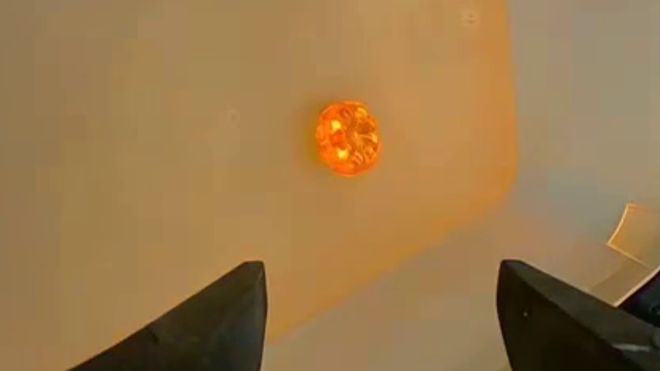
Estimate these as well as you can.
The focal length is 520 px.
Input: Judging by the image, how wide do you think the glittery orange bead at (345, 136) is? Reply in plain English.
Output: The glittery orange bead at (345, 136): about 2.2cm.
Input: I'd like the distance from the camera to the glittery orange bead at (345, 136). Reply in plain English.
Output: Depth: 17.0cm.
